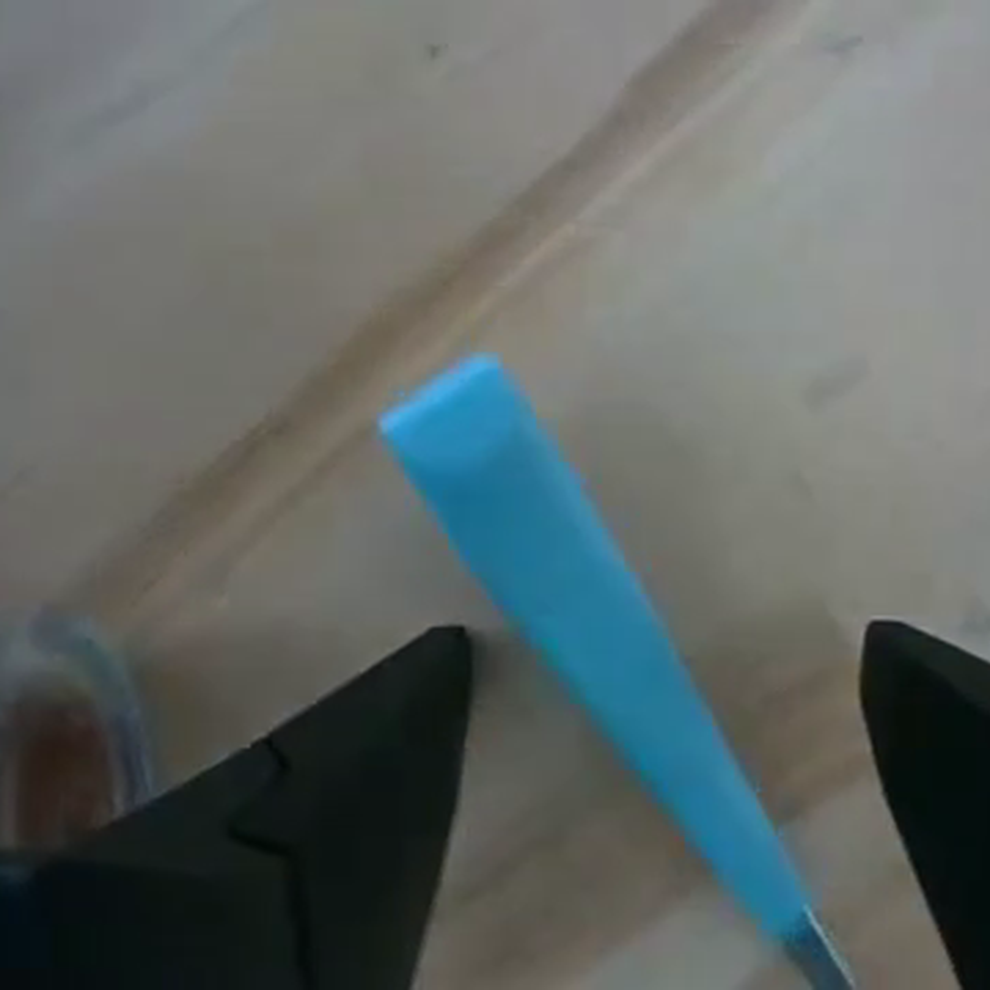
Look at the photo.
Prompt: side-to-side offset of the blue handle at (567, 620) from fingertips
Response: For the blue handle at (567, 620): 12 mm left.

